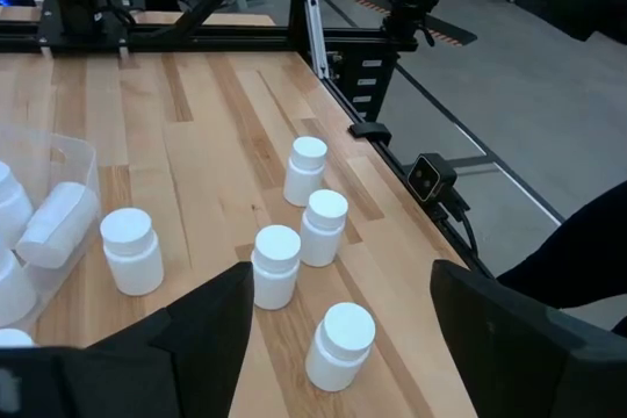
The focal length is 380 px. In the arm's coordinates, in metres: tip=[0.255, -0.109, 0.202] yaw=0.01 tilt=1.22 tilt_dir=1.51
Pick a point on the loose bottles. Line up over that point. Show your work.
Loose bottles: pixel (276, 266)
Going straight down, the gripper lands: below the picture
Gap right in the picture ≈ -0.015 m
Gap up in the picture ≈ 0.122 m
Picture right, in the arm's axes = (cos(yaw), sin(yaw)) = (cos(0.01), sin(0.01)) = (1.000, 0.010)
Picture up, in the arm's axes = (-sin(yaw), cos(yaw)) = (-0.010, 1.000)
Move = gap right · picture right + gap up · picture up = -0.015 · (1.000, 0.010) + 0.122 · (-0.010, 1.000) = (-0.016, 0.122) m
Goal = tip + move = (0.255, -0.109) + (-0.016, 0.122) = (0.239, 0.013) m
Distance to move = √((-0.016)² + 0.122²) = 0.123 m
Already lined up (within 0.02 m)? 0.123 ≥ 0.02, so no
